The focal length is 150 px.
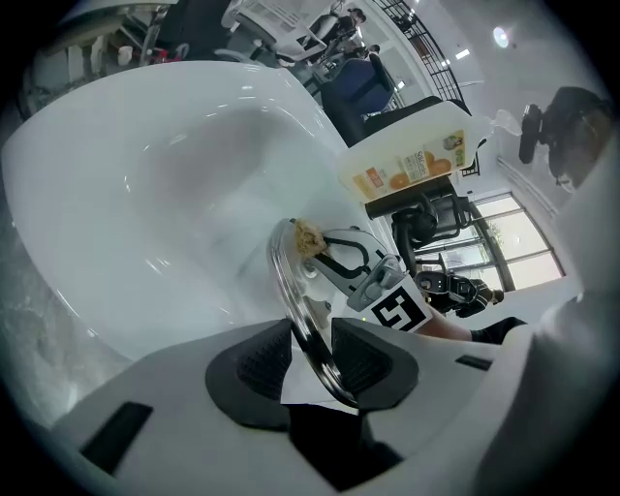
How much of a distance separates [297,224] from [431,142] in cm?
21.8

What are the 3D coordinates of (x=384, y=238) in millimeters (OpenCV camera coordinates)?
(192, -19, 364)

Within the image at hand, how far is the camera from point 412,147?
15.3 cm

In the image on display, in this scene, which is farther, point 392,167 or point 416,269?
point 416,269

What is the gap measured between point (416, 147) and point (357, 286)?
21.5 centimetres

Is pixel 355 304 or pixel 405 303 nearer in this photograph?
pixel 405 303

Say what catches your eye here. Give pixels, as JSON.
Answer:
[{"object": "glass pot lid", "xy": [288, 292]}]

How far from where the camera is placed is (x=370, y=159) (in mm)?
188

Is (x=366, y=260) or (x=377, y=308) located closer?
(x=377, y=308)

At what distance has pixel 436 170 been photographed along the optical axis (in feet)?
0.541

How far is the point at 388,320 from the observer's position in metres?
0.161

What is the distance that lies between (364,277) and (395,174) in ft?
0.536

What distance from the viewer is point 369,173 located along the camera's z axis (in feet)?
0.666

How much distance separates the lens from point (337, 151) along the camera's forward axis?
0.833 feet

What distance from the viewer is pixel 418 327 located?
0.473 feet

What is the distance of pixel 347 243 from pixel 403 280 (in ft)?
0.307

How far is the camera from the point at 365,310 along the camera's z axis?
178mm

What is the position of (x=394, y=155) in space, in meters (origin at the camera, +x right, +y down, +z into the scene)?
(0.117, -0.128, 0.171)
